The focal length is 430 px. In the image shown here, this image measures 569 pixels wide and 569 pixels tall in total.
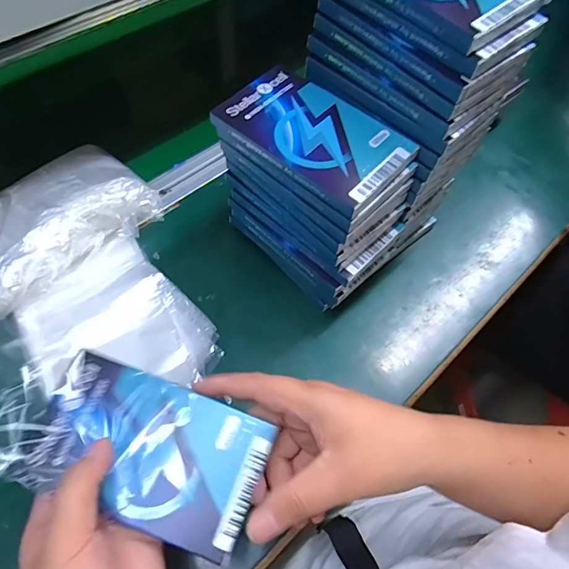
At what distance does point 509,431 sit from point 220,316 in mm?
238

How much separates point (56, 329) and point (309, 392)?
23.3 cm

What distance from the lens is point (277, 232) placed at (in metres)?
0.366

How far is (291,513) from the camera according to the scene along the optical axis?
22.7 centimetres

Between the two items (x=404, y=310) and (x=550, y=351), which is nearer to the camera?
(x=404, y=310)

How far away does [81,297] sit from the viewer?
1.258 feet

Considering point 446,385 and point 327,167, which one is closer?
point 327,167

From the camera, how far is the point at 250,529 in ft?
0.744

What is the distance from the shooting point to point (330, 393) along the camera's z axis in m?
0.251

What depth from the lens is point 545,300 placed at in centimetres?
58.0

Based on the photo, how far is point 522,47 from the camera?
28.5 cm

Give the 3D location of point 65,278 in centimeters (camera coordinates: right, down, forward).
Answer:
(-19.1, -0.5, 37.5)

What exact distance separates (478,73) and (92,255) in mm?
334

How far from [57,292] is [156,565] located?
237 mm

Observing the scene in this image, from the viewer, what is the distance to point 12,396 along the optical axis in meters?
0.264

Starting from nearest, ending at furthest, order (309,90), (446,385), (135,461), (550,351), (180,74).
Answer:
(135,461), (309,90), (550,351), (180,74), (446,385)

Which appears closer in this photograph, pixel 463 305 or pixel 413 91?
pixel 413 91

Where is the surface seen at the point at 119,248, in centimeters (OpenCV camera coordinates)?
(-15.5, -3.3, 40.3)

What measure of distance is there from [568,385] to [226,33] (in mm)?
824

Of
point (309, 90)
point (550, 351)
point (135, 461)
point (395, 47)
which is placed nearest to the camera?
point (135, 461)

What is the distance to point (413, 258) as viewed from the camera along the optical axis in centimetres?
41.8

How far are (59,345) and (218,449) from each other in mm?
181

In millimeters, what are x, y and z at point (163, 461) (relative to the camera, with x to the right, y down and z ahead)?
(-70, 103, 250)
